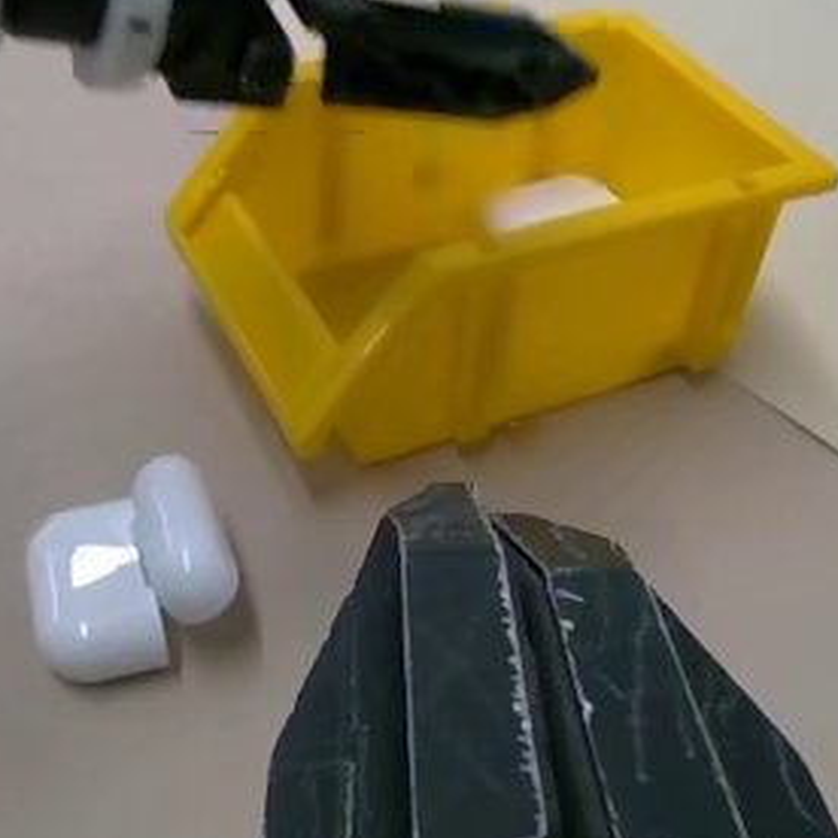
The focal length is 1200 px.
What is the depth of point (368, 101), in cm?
29.8
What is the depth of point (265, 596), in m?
0.33
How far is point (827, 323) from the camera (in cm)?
42.4
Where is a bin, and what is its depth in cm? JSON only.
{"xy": [396, 326], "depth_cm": 32.4}
